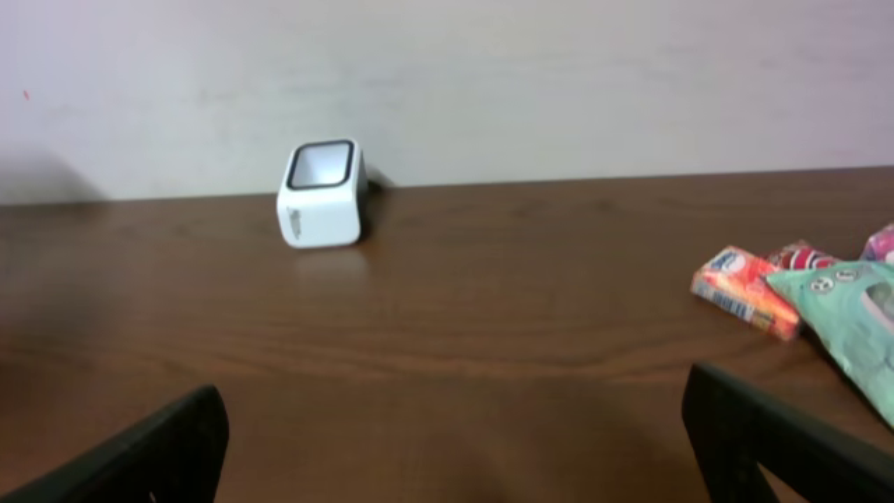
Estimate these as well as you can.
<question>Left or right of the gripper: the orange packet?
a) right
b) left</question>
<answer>a) right</answer>
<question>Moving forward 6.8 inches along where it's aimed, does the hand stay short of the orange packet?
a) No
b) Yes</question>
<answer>b) Yes</answer>
